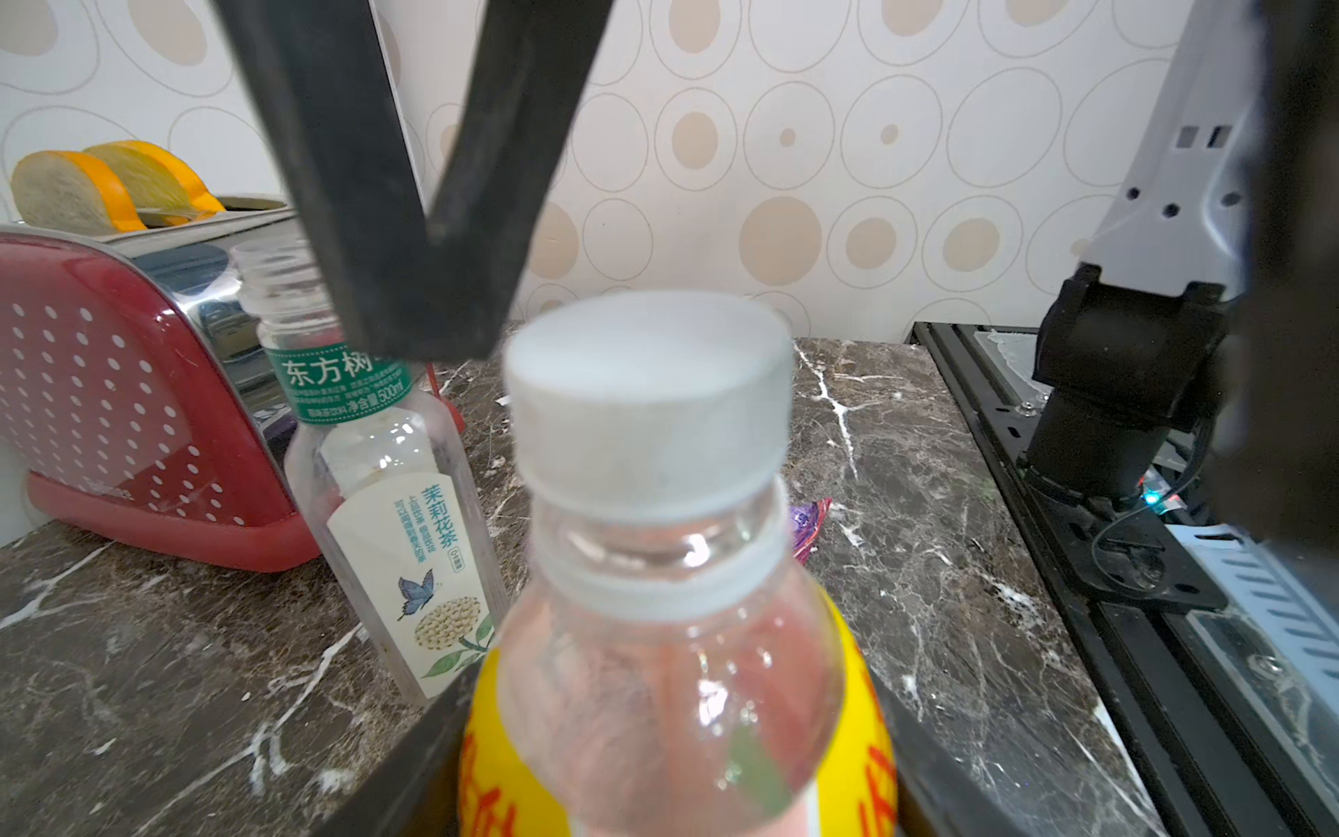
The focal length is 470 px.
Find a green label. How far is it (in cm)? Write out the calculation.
Pixel: (341, 385)
Edge pixels: (337, 343), (344, 420)
Size in pixels = sqrt((344 - 337)^2 + (420 - 343)^2) = 77 px
True size: about 2.6 cm
Distance from the camera = focal length * true size / size in pixels = 470 * 2.6 / 77 = 15.9 cm
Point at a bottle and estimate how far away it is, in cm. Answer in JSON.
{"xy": [374, 460], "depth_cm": 17.3}
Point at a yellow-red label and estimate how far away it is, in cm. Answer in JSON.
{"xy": [509, 806], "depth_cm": 6.2}
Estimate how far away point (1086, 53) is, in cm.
47.0
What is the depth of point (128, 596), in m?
0.299
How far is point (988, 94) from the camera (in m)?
0.500
